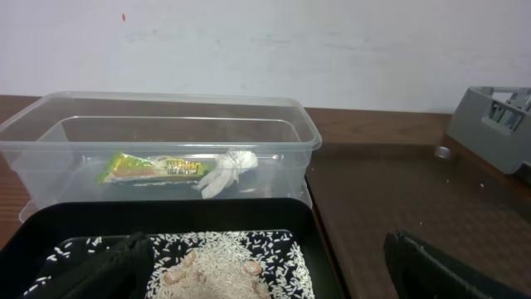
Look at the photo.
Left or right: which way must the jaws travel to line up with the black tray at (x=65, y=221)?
Left
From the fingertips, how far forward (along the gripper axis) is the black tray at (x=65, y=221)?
132 millimeters
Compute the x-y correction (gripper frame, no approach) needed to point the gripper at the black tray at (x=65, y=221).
Left: 197 millimeters, down: 105 millimeters
